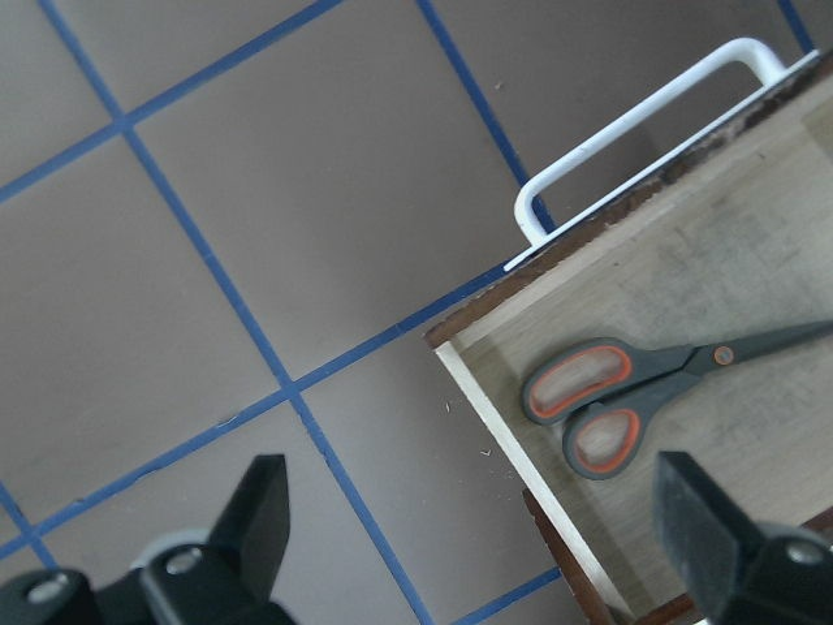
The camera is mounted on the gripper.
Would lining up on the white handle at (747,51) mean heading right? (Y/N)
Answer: Y
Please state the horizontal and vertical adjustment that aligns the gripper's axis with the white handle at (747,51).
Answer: right: 0.155m, up: 0.140m
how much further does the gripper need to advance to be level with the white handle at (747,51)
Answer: 0.201m
